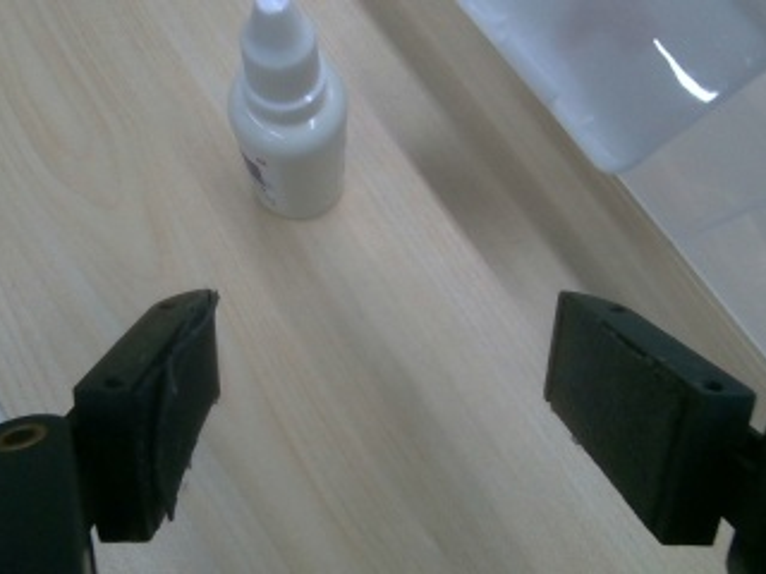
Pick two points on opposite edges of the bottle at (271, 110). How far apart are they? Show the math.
Real size: about 2.9 cm
Opposite edges: (228, 110), (345, 110)
Size in the image = 345 - 228 = 117 px
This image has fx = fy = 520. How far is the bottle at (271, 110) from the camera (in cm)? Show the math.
Depth = focal length * real size / size in the image = 520 * 2.9 / 117 = 12.9 cm
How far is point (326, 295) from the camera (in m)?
0.170
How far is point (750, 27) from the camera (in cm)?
9.9
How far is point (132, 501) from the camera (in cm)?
6.7
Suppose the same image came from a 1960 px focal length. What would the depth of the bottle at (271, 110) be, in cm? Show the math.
Depth = focal length * real size / size in the image = 1960 * 2.9 / 117 = 48.6 cm
